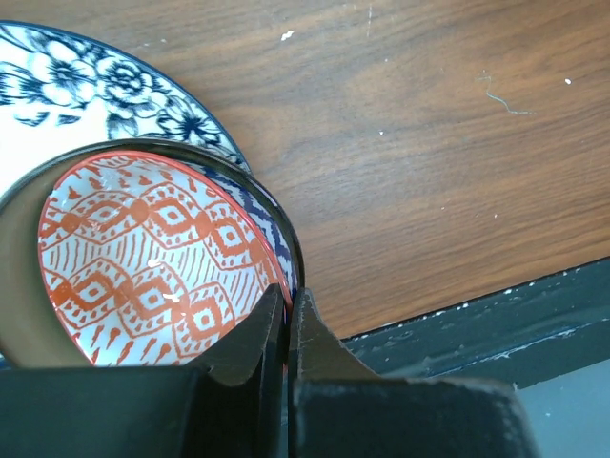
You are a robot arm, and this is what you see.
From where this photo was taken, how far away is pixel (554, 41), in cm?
26.8 cm.

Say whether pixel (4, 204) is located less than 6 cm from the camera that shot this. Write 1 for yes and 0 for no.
0

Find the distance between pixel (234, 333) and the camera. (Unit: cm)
9.3 cm.

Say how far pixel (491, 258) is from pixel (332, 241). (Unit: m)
0.144 m.

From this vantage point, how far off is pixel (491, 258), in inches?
12.5 in.

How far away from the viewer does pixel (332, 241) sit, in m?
0.281 m.

